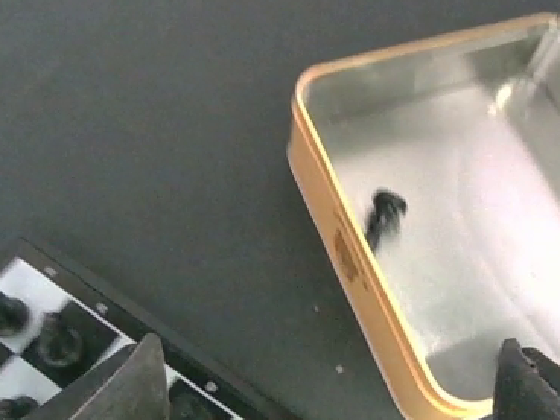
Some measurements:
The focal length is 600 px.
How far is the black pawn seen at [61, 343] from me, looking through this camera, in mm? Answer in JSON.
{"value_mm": 260}

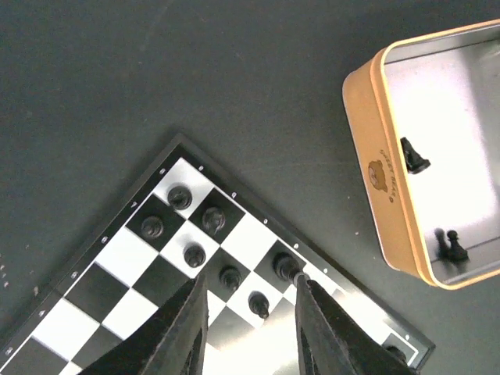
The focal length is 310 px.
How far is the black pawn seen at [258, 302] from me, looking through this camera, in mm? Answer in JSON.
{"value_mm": 231}

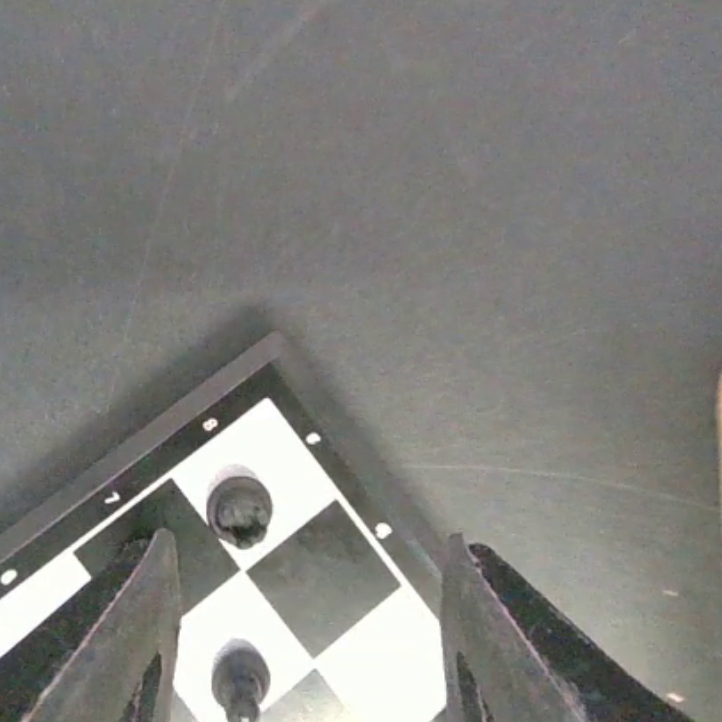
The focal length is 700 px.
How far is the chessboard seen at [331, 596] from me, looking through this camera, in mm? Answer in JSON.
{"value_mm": 186}

